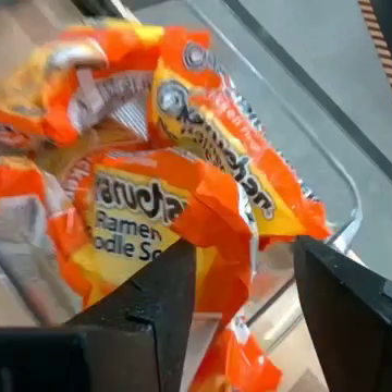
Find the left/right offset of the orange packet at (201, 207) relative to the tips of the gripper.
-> Left: 0.016 m.
